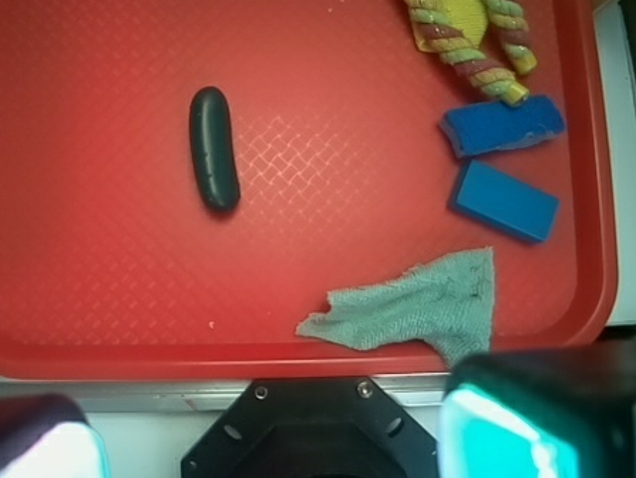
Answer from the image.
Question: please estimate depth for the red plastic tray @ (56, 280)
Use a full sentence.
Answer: From the lens, the red plastic tray @ (56, 280) is about 26.5 centimeters away.

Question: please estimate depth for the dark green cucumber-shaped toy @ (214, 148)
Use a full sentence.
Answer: From the lens, the dark green cucumber-shaped toy @ (214, 148) is about 26.2 centimeters away.

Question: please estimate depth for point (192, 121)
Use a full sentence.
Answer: From the lens, point (192, 121) is about 26.3 centimeters away.

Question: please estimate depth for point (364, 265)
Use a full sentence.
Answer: From the lens, point (364, 265) is about 28.4 centimeters away.

